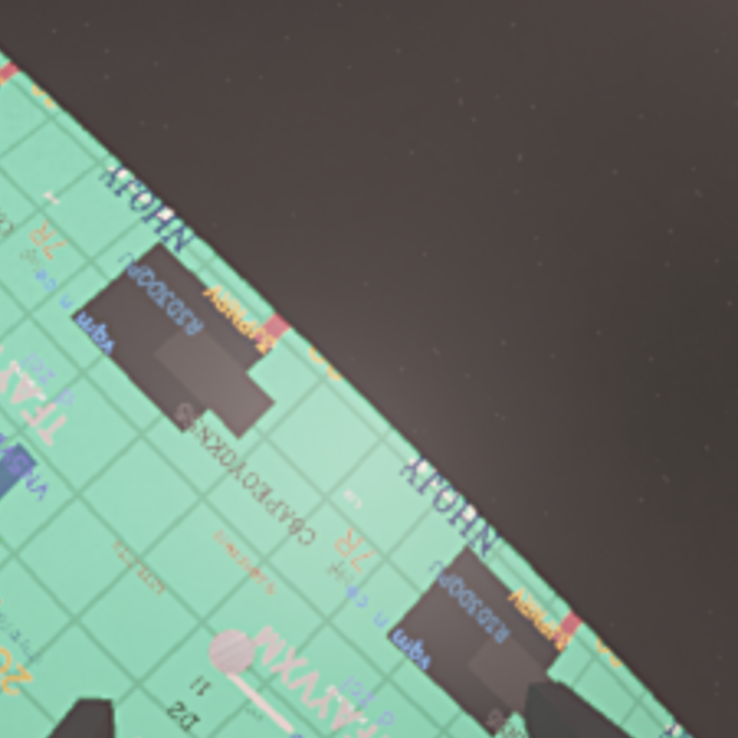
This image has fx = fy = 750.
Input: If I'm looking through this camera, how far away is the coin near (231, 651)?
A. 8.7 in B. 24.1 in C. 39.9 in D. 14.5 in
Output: D
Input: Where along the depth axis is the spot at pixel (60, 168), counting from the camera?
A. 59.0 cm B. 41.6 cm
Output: B
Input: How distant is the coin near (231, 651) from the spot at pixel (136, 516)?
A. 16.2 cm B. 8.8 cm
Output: B
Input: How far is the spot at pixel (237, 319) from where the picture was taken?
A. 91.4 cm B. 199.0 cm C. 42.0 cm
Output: C
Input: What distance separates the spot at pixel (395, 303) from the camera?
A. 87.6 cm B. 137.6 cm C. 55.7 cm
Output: B
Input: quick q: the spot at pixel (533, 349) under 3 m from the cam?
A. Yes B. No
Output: A
